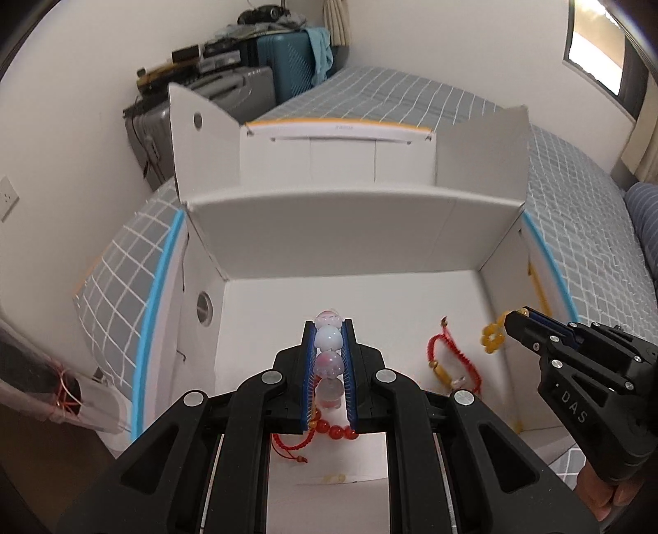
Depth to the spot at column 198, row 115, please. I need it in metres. 0.202 m
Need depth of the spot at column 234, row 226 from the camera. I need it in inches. 8.3 in
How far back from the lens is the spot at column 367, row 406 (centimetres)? 6.5 cm
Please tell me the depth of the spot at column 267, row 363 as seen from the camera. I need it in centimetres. 23.1 cm
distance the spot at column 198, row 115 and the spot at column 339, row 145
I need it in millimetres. 242 mm
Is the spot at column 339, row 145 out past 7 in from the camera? Yes
